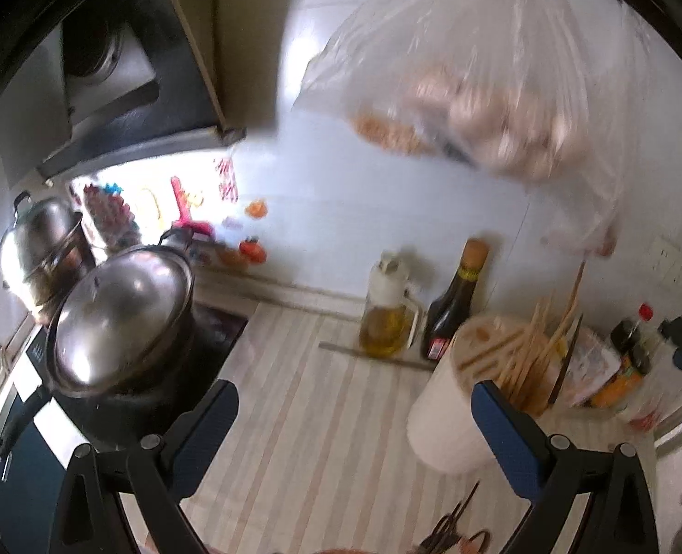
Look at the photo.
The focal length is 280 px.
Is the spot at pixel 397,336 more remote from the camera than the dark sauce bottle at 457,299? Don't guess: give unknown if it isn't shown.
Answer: Yes
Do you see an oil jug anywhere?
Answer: Yes
